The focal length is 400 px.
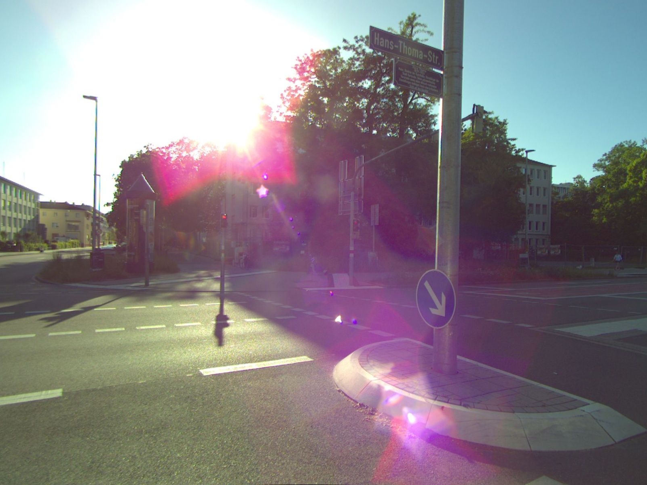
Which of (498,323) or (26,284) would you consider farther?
(26,284)

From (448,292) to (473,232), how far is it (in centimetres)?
3180

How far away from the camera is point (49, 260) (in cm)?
2193

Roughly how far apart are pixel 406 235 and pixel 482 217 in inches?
506

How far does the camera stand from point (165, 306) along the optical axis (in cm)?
990

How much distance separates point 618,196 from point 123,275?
88.2 m

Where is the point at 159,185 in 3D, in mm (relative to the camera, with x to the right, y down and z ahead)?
(-16705, -5577, 39988)

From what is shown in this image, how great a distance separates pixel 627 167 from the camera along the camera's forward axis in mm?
70035

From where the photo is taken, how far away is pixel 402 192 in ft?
95.1

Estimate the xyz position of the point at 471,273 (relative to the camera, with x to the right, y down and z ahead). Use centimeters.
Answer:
(778, 158, 2139)

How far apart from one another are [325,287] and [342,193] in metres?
5.10

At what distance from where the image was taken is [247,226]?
185 feet

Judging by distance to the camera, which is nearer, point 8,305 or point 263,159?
point 8,305

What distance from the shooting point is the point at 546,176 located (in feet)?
263

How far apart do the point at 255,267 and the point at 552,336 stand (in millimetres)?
20664

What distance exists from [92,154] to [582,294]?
21.7 m

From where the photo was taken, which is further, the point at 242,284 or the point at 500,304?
the point at 242,284

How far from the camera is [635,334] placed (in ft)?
23.0

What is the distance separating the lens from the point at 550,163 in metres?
79.9

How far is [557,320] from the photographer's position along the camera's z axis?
27.1 ft

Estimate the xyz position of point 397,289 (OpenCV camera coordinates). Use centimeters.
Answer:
(292, 179, 1586)

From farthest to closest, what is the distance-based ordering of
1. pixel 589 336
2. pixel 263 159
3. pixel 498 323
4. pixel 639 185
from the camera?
pixel 639 185 > pixel 263 159 > pixel 498 323 > pixel 589 336

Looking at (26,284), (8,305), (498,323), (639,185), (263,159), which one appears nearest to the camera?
(498,323)
